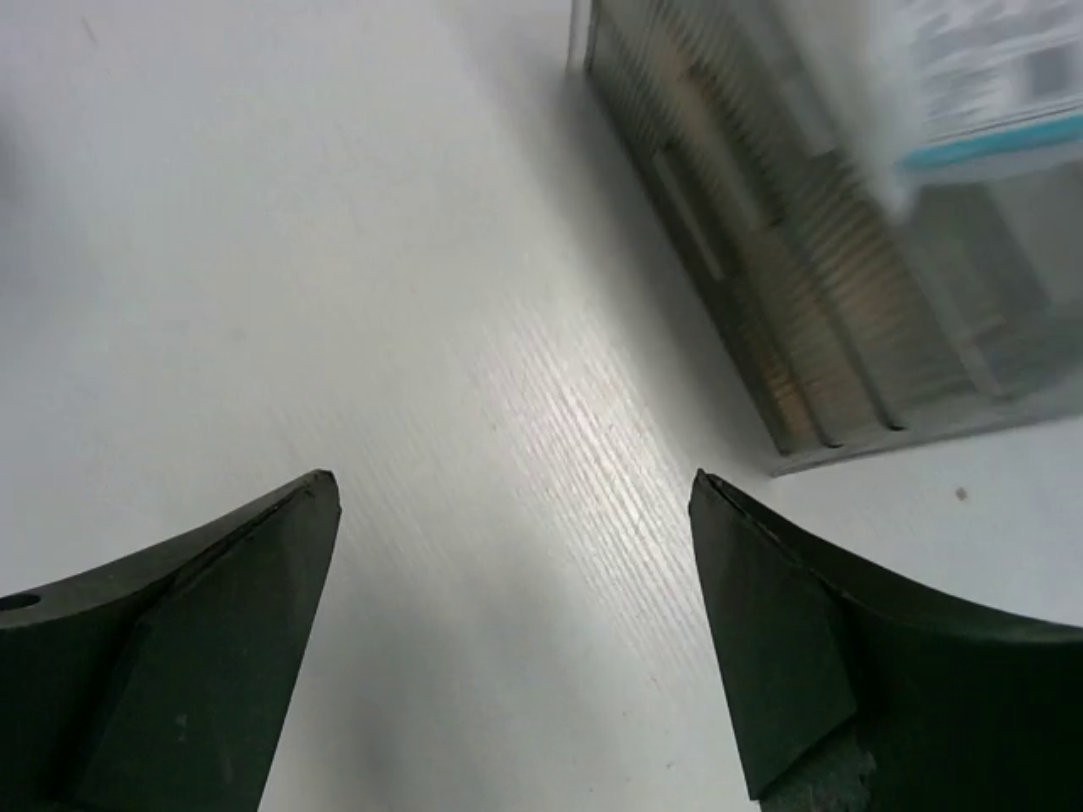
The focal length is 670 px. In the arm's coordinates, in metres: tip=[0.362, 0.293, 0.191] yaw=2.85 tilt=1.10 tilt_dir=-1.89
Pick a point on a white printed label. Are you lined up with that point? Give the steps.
White printed label: pixel (999, 63)
Where the gripper would land, going straight down: (512, 527)
Offset right in the picture ≈ 0.134 m
Offset up in the picture ≈ 0.121 m
Picture right, in the arm's axes = (cos(yaw), sin(yaw)) = (cos(2.85), sin(2.85)) = (-0.958, 0.287)
Picture up, in the arm's axes = (-sin(yaw), cos(yaw)) = (-0.287, -0.958)
Move = offset right × picture right + offset up × picture up = 0.134 × (-0.958, 0.287) + 0.121 × (-0.287, -0.958) = (-0.163, -0.077) m
New position = tip + move = (0.362, 0.293) + (-0.163, -0.077) = (0.199, 0.216) m
Length of the move = √((-0.163)² + (-0.077)²) = 0.180 m
Lined up (within 0.02 m)? 0.180 ≥ 0.02, so no
